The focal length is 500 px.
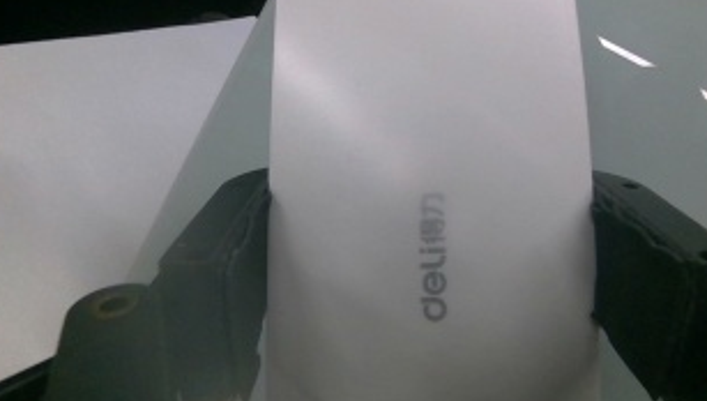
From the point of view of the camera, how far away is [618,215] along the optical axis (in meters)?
0.08

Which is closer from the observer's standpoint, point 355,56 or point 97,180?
point 355,56

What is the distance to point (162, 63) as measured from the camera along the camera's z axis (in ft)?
1.46

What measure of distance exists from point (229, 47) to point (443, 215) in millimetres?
457

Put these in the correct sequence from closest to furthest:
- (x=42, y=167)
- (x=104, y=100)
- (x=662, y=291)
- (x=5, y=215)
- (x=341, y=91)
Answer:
(x=662, y=291), (x=341, y=91), (x=5, y=215), (x=42, y=167), (x=104, y=100)

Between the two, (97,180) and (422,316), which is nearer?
(422,316)

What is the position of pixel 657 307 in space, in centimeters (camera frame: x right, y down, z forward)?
(4.4, 1.5, 7.0)

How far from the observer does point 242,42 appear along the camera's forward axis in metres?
0.51

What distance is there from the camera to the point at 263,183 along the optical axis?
0.09m

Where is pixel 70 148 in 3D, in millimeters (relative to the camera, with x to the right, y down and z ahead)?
(-191, -36, 346)

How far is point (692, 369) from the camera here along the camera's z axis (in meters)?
0.07

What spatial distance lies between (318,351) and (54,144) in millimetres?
332

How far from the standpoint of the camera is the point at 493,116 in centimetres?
8.9

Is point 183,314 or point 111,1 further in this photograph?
point 111,1

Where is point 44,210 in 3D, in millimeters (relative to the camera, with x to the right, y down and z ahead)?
(-182, 6, 305)

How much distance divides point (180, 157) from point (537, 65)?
32.8cm

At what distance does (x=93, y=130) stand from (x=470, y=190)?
0.35m

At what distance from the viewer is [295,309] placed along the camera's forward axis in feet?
0.28

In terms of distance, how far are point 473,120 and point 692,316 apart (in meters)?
0.04

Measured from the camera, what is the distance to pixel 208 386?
0.07 metres

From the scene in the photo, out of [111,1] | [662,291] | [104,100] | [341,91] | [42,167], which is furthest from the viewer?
[111,1]

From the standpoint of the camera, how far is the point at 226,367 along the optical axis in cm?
7.3

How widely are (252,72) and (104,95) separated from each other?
26.2 cm
